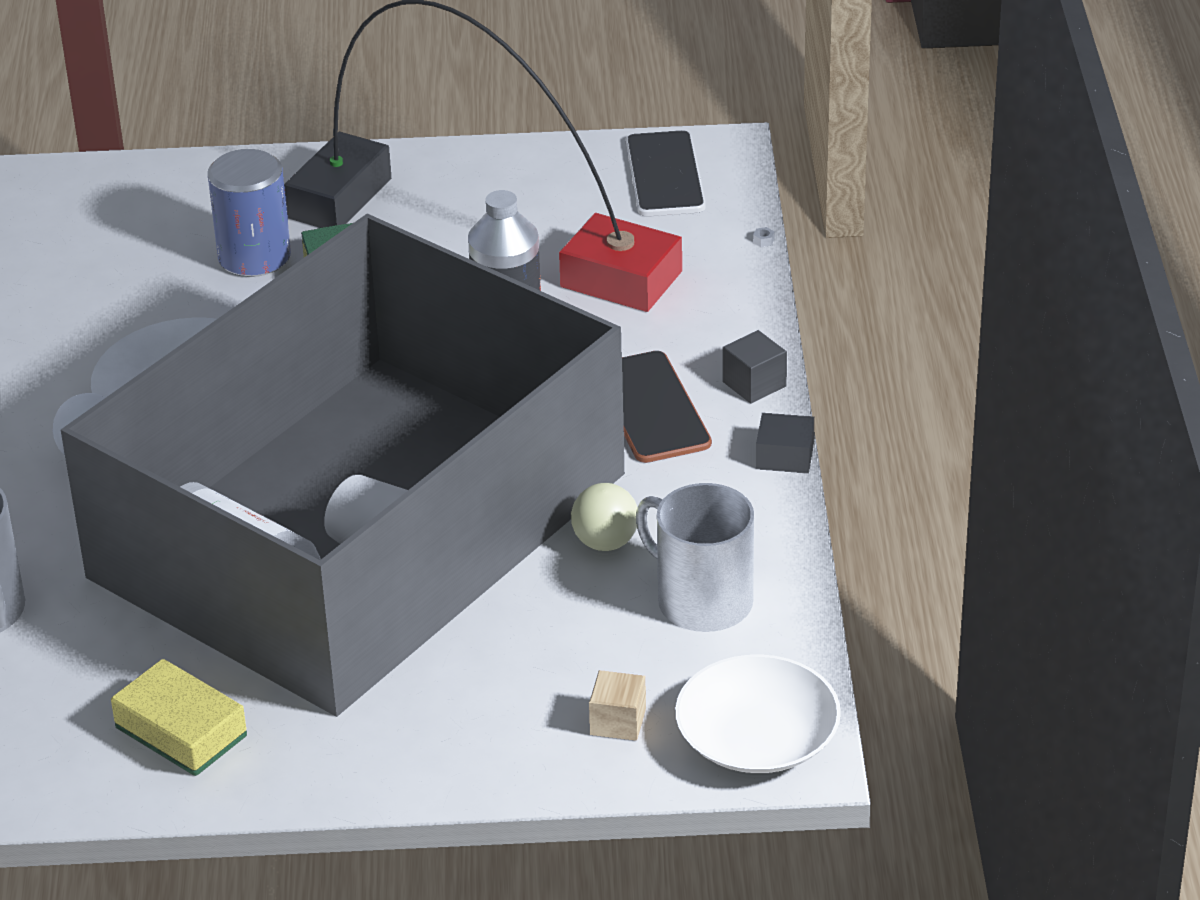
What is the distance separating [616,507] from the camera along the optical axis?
2.788 m

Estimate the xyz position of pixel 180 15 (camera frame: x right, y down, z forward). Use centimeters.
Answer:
(-70.4, -73.0, 529.2)

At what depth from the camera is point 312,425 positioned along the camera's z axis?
9.748 feet

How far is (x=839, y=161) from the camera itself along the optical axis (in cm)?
465.7

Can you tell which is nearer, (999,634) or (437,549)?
(437,549)

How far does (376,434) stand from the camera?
116.47 inches

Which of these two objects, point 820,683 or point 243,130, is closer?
point 820,683

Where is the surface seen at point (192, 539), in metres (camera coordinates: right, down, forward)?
(-0.345, 0.076, 2.665)

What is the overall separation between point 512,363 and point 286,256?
362mm

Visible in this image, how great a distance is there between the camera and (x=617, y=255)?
309.8 cm

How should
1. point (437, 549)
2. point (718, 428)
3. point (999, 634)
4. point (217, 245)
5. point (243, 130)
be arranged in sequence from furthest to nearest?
1. point (243, 130)
2. point (999, 634)
3. point (217, 245)
4. point (718, 428)
5. point (437, 549)

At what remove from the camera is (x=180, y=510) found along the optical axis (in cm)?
265.3

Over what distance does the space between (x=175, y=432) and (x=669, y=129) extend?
0.765 meters

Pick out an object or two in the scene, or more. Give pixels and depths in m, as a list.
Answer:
- nut (763, 237): 3.177 m
- phone (665, 173): 3.274 m

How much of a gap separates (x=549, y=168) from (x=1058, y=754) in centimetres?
80.3

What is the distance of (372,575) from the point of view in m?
2.629

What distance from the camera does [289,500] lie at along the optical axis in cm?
288.7

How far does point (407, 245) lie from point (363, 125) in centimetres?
212.6
